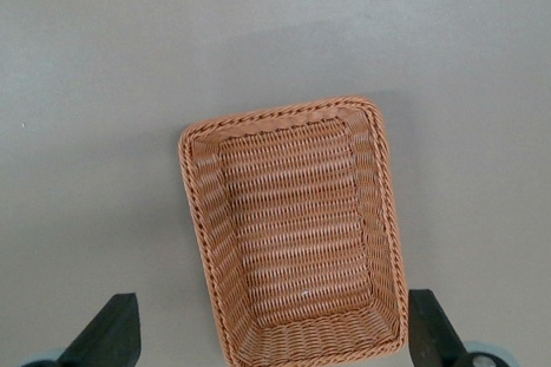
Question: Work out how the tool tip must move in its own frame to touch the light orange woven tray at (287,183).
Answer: Left 8 millimetres, down 57 millimetres, forward 433 millimetres.

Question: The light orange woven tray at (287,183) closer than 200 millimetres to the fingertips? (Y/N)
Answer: N.

